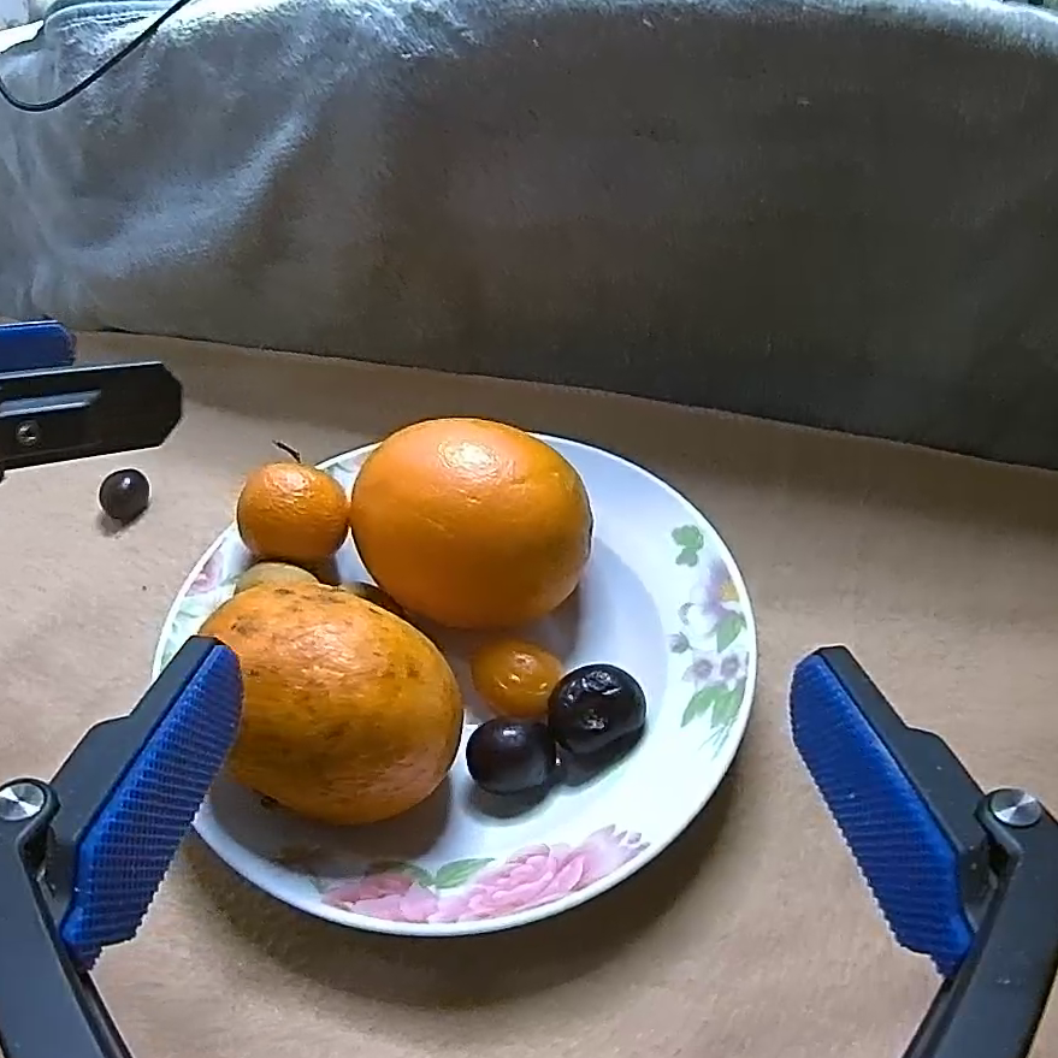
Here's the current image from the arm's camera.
(1) Is the 55 mm finger gap wide enough to fit the dark round fruit at (x=596, y=705)?
Solution: Yes
(2) Toward the flowered white plate at (x=662, y=608), how far does the dark round fruit at (x=596, y=705) need to go in each camera direction: left/right, up/down, forward/back?
Solution: 24 mm to the right, 19 mm up, 33 mm forward
